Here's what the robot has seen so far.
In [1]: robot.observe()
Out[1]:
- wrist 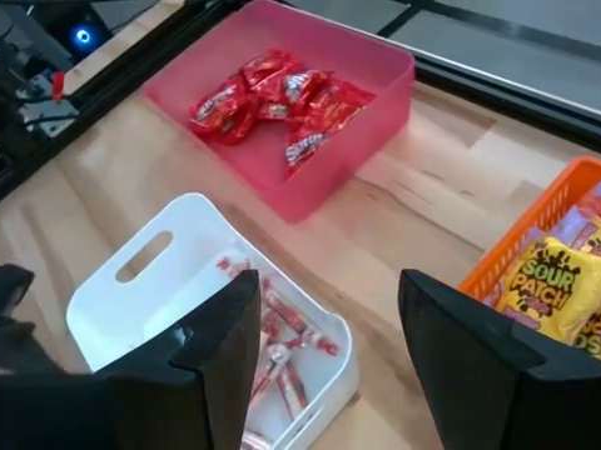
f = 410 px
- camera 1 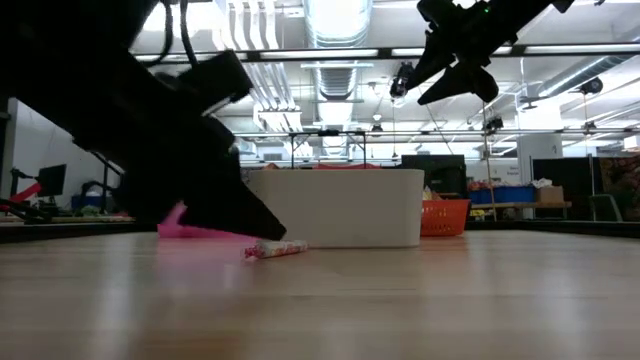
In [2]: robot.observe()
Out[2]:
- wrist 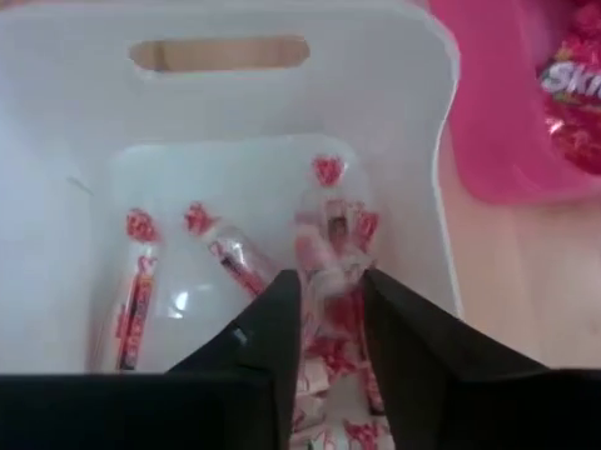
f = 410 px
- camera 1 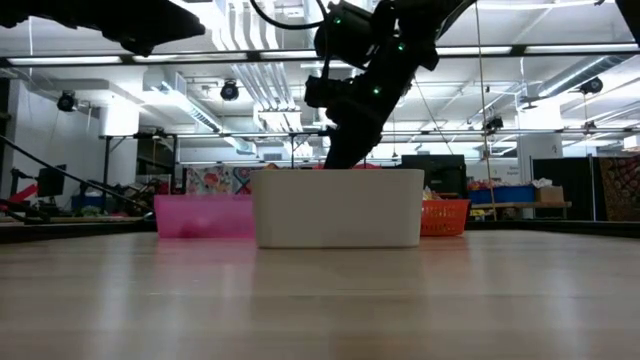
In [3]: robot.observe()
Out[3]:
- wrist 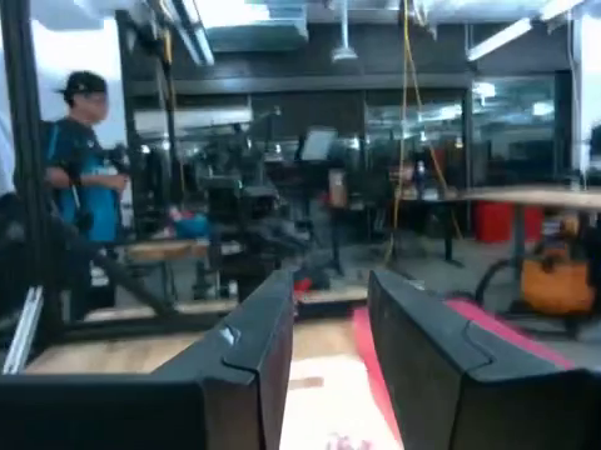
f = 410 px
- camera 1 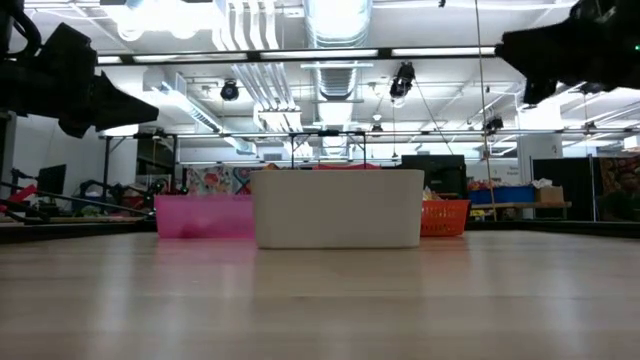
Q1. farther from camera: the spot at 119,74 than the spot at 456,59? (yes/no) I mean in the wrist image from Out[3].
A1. no

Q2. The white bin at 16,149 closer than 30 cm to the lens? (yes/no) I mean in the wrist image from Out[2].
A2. yes

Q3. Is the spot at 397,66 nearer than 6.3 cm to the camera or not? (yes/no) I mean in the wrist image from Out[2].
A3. no

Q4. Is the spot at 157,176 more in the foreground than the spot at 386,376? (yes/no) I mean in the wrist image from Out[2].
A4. no

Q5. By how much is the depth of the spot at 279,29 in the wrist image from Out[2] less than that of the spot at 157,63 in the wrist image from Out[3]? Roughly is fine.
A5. 335 cm

